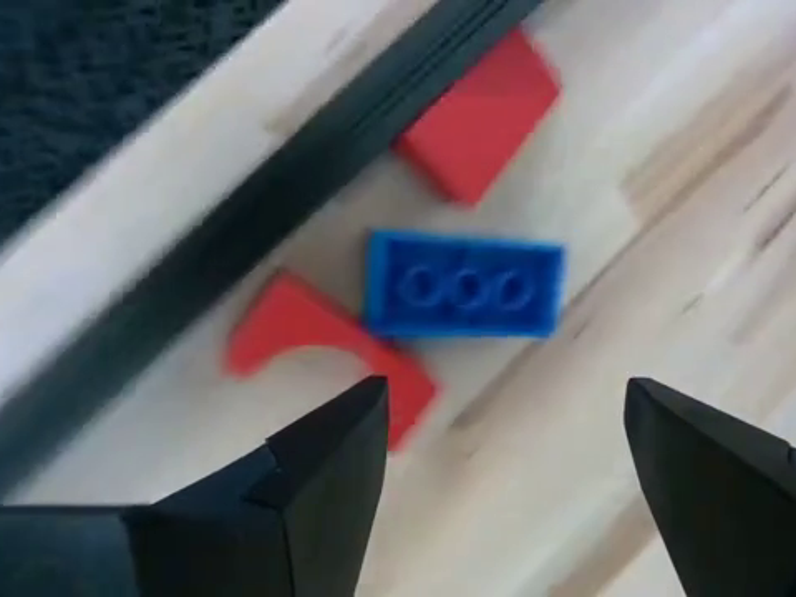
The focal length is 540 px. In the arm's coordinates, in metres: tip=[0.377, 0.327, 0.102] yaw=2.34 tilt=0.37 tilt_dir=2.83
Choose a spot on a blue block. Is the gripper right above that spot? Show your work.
Blue block: pixel (465, 286)
Spot straight below the gripper: (427, 331)
Gap right in the picture ≈ 0.015 m
Gap up in the picture ≈ 0.012 m
Picture right, in the arm's axes = (cos(yaw), sin(yaw)) = (cos(2.34), sin(2.34)) = (-0.696, 0.718)
Picture up, in the arm's axes = (-sin(yaw), cos(yaw)) = (-0.718, -0.696)
Move = gap right * picture right + gap up * picture up = 0.015 * (-0.696, 0.718) + 0.012 * (-0.718, -0.696) = (-0.019, 0.002) m
Goal = tip + move = (0.377, 0.327) + (-0.019, 0.002) = (0.358, 0.329) m
Distance to move = sqrt((-0.019)^2 + 0.002^2) = 0.019 m
Lined up (within 0.02 m)? 0.019 < 0.02, so yes
